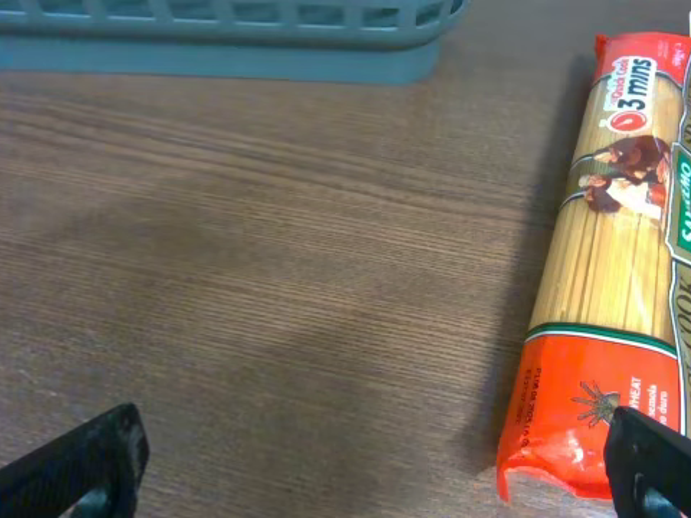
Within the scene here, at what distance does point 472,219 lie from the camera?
250 mm

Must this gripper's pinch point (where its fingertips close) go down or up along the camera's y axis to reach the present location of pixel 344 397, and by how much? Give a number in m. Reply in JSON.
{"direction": "down", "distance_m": 0.024}

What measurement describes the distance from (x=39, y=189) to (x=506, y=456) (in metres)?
0.272

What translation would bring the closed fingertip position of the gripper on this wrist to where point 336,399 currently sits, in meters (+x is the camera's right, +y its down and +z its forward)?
(-0.010, 0.025, 0.104)

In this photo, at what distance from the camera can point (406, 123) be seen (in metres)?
0.294

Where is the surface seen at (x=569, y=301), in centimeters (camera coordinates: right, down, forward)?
(9.3, 1.8, 18.7)

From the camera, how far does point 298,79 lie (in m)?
0.315

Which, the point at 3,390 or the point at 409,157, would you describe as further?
the point at 409,157

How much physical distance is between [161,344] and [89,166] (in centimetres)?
12.9

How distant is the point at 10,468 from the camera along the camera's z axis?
0.071m

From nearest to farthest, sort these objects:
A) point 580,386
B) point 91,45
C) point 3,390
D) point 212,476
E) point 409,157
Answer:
point 580,386, point 212,476, point 3,390, point 409,157, point 91,45

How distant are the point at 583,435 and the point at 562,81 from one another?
259 millimetres

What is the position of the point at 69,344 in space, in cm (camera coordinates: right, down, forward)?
(-12.2, 3.8, 21.6)

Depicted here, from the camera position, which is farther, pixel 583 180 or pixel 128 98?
pixel 128 98

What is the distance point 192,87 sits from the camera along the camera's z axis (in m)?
0.316

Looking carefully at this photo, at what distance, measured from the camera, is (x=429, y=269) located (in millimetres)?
233

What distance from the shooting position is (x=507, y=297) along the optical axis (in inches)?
8.79

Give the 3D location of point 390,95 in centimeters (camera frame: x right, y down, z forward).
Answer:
(3.1, -10.9, 31.0)

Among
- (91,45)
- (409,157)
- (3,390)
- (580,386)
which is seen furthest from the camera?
(91,45)

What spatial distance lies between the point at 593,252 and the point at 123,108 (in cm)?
28.7

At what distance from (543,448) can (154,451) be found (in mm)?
148

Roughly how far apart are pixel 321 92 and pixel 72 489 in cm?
27.9

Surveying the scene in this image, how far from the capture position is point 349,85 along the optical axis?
316mm

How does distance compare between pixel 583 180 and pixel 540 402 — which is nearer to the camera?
pixel 540 402

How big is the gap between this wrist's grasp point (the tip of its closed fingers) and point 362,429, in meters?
0.103

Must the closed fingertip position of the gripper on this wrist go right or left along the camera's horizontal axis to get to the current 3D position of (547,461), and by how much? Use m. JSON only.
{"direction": "right", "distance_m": 0.063}

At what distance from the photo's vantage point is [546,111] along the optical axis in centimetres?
29.9
